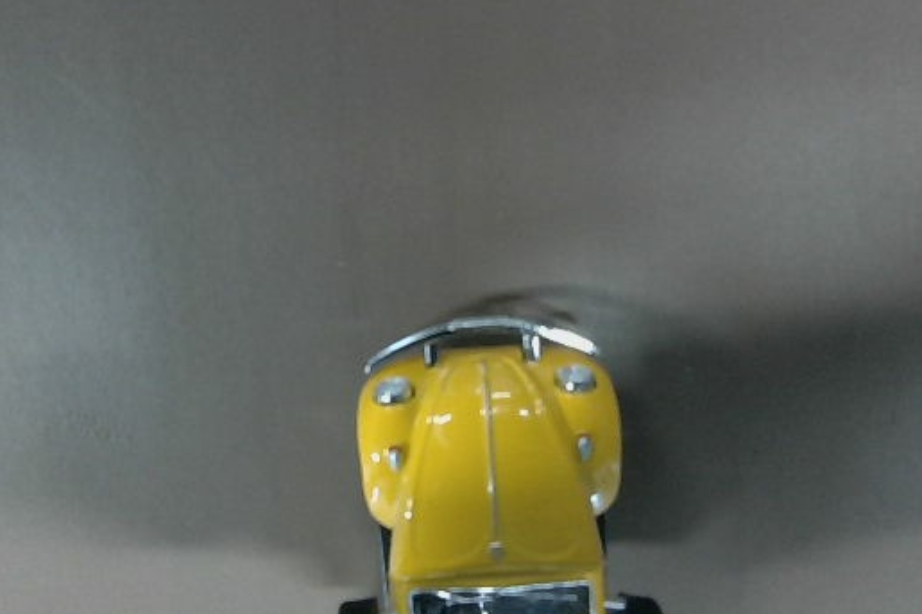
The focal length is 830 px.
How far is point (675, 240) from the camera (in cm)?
16.5
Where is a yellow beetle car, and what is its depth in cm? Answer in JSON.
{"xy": [489, 414], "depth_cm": 14.1}
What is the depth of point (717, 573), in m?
0.182
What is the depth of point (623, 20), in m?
0.155
